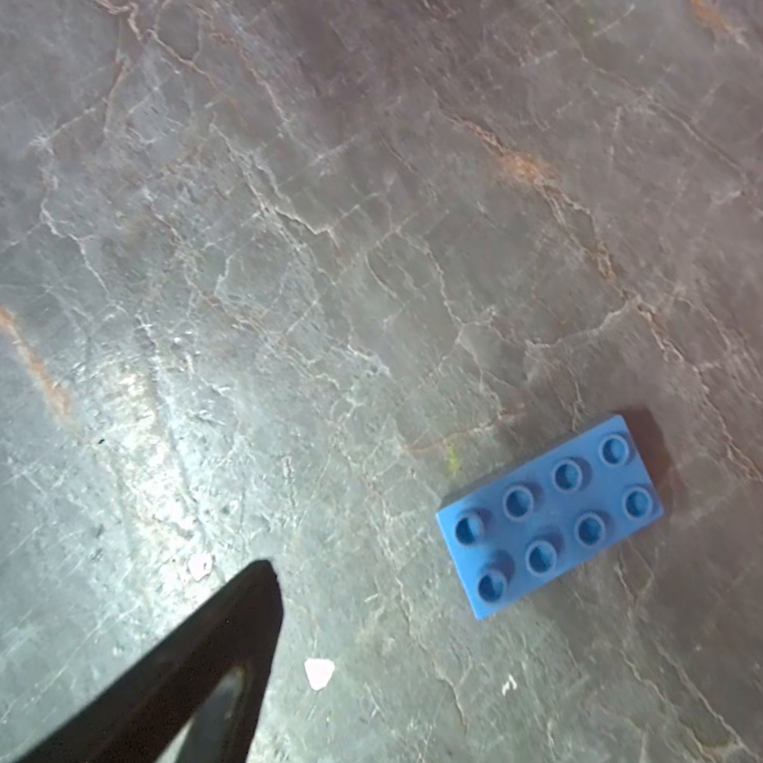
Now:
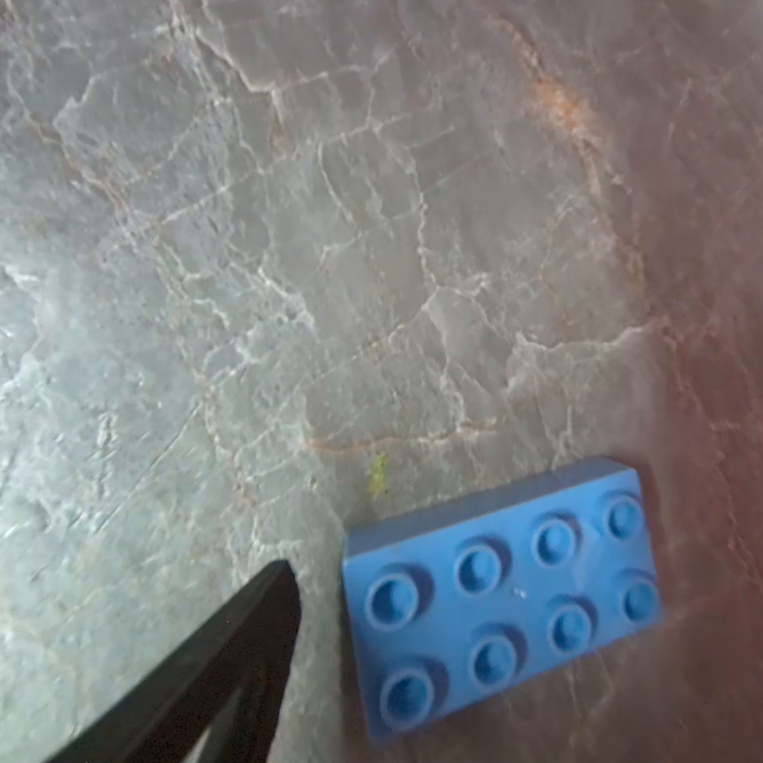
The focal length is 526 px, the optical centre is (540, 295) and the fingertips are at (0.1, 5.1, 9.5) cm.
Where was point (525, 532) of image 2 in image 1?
[546, 473]
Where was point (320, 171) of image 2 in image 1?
[369, 271]
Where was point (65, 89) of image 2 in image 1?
[215, 271]
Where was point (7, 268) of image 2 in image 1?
[213, 386]
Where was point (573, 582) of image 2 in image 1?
[587, 499]
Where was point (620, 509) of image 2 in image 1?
[611, 444]
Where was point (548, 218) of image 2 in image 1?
[530, 252]
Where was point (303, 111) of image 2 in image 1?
[349, 236]
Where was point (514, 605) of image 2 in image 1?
[548, 520]
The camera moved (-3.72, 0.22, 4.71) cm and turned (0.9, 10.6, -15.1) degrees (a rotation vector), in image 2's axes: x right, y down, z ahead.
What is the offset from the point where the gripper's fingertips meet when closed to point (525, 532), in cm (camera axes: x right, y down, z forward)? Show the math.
In image 1: (546, 473)
Lens distortion: small
With the camera's turn undone = (546, 473) rotated by (-0.9, -10.6, 15.1) degrees = (399, 469)
Shift in x = 399 - 525 = -126 px
Pixels from centre = 399 - 540 = -141 px
Depth = (focal length * move right - pixels from centre * move ahead) / shift = (526 * (-3.72) - (-141) * 4.71) / (-126) = (-1956.72 - (-664.11)) / (-126) = -1292.61 / (-126) = 10.3 cm
Right of the camera: about -0.3 cm
Down from the camera: about 4.4 cm
From the fingertips = (right, down, depth) - fingertips = (-0.3, 4.4, 10.3) - (0.1, 5.1, 9.5) = (-0.4, -0.7, 0.8) cm
Between the fingers? maybe
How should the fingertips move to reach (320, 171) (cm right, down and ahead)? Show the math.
In image 1: (369, 271)
Lens distortion: small
With the camera's turn undone = (369, 271) rotated by (-0.9, -10.6, 15.1) degrees = (267, 217)
Shift in x = 267 - 320 = -53 px
Pixels from centre = 267 - 540 = -273 px
Depth = (focal length * move right - pixels from centre * move ahead) / shift = (526 * (-3.72) - (-273) * 4.71) / (-53) = (-1956.72 - (-1285.83)) / (-53) = -670.89 / (-53) = 12.7 cm
Right of the camera: about -5.3 cm
Down from the camera: about -2.8 cm
From the fingertips = (right, down, depth) - fingertips = (-5.3, -2.8, 12.7) - (0.1, 5.1, 9.5) = (-5.4, -7.9, 3.2) cm
Between the fingers? no
